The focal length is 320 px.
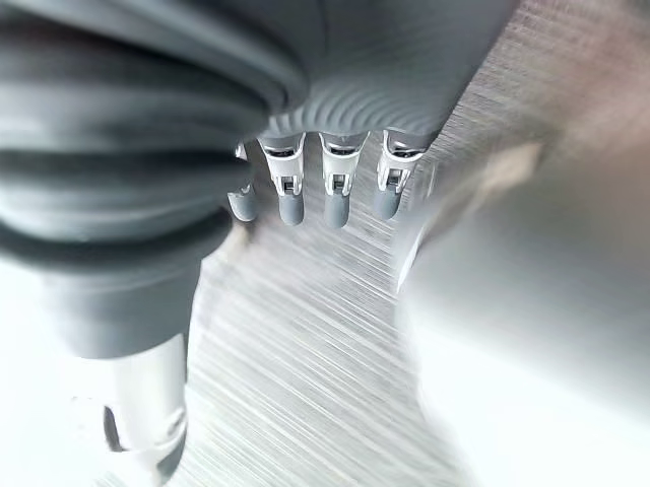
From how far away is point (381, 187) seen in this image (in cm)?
16.8

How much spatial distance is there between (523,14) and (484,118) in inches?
5.67

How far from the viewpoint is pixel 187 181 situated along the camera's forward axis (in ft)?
0.174

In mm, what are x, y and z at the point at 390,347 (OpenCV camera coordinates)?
(158, 169, 627)

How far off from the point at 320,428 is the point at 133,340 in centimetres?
75.6

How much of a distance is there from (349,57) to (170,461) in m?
0.093

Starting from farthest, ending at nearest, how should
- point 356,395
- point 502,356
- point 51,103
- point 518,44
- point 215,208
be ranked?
point 356,395, point 518,44, point 502,356, point 215,208, point 51,103

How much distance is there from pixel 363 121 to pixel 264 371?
2.331 feet

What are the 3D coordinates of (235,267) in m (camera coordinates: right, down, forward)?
(-0.160, 0.014, 0.688)

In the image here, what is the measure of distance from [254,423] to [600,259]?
79.3cm

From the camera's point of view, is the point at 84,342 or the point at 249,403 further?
the point at 249,403

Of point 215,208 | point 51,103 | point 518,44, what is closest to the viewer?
point 51,103

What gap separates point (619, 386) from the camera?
0.322 ft

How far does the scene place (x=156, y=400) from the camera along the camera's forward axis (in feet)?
0.205

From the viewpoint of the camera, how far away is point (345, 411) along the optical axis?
27.11 inches

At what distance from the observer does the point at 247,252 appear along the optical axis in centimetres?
67.1

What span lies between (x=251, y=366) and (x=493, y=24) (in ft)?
2.460

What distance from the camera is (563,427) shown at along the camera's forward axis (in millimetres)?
102

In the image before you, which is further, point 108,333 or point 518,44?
point 518,44

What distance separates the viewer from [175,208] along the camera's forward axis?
0.174ft

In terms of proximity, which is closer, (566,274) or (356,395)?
(566,274)

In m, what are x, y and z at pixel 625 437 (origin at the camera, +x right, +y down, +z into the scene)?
(0.096, 0.054, 0.096)

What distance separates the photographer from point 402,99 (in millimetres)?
81
